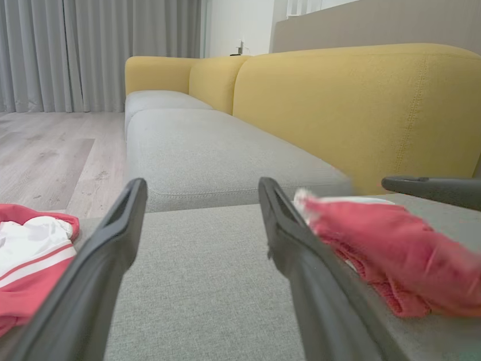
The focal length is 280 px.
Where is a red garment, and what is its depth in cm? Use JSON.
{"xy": [422, 271], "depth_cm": 23.6}
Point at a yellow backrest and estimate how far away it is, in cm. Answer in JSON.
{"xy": [384, 108], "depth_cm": 69.1}
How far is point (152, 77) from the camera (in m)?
2.770
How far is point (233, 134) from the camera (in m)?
1.002
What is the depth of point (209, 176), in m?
0.653
